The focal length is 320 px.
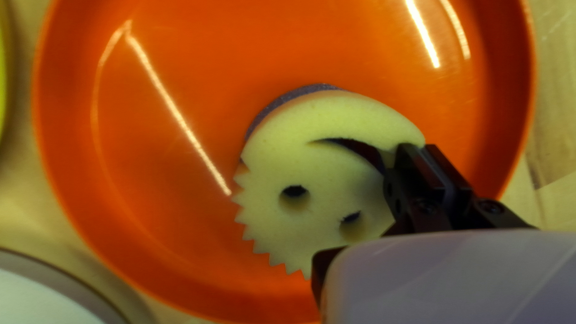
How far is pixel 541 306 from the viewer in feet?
0.201

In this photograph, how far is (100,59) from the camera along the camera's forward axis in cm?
16.0

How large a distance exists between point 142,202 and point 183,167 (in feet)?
0.117

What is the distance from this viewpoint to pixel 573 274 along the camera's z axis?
0.068 metres

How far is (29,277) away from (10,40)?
5.22 inches

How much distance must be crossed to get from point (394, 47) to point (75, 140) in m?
0.177

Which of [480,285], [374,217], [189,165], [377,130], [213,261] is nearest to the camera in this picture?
[480,285]

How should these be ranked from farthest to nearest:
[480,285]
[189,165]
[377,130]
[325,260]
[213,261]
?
[213,261]
[189,165]
[377,130]
[325,260]
[480,285]

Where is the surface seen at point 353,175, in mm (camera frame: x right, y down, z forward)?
(33, 4, 156)

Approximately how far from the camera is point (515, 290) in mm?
64

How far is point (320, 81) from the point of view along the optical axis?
173 mm

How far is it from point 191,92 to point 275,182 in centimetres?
6.7

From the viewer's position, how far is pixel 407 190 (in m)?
0.127

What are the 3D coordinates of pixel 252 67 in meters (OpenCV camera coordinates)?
(-0.018, -0.053, 0.168)

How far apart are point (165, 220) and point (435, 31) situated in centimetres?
19.0

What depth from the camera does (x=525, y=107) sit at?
16.5 cm

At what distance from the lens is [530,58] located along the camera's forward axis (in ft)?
0.500

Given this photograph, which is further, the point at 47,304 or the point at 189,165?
the point at 47,304

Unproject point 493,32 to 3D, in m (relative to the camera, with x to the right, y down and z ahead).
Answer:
(0.103, -0.068, 0.160)

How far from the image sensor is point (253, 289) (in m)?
0.229

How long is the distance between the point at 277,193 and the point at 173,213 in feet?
0.263

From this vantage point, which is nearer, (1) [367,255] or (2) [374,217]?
(1) [367,255]

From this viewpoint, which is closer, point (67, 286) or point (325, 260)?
point (325, 260)
